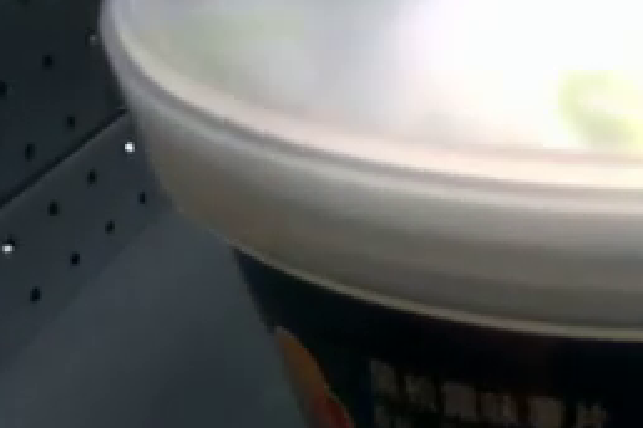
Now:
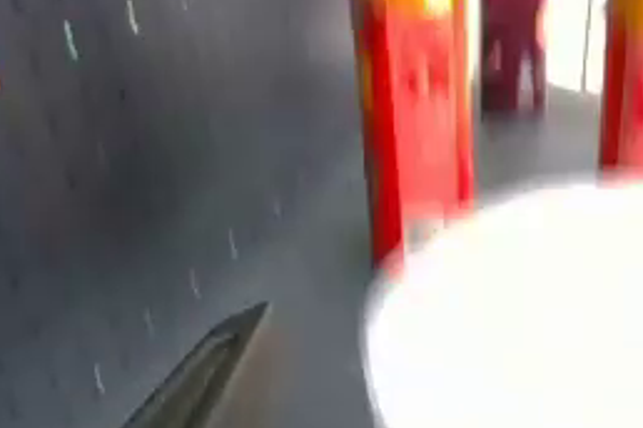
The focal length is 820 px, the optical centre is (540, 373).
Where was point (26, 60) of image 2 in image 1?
out of view
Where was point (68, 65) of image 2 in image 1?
out of view
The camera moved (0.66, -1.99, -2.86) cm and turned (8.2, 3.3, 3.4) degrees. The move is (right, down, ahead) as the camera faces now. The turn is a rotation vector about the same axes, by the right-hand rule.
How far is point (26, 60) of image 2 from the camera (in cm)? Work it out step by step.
In image 1: out of view, so can't triangulate
Estimated depth ≈ 34.8 cm
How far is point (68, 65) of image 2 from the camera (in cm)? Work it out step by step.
In image 1: out of view, so can't triangulate
Estimated depth ≈ 37.3 cm
